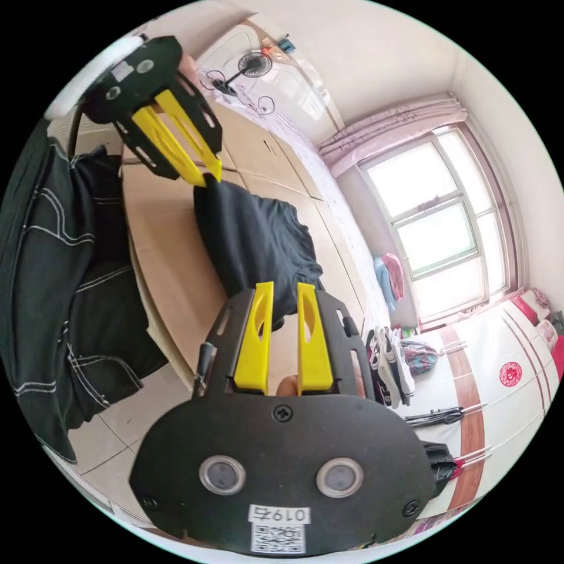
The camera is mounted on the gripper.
camera depth of the spot at x=405, y=274: 267.1cm
camera depth of the spot at x=373, y=269: 239.9cm
camera depth of the spot at x=404, y=331: 271.9cm
camera depth of the spot at x=316, y=251: 72.5cm
camera depth of the spot at x=271, y=164: 69.5cm
camera depth of the spot at x=311, y=278: 47.5cm
camera depth of the spot at x=267, y=254: 33.8cm
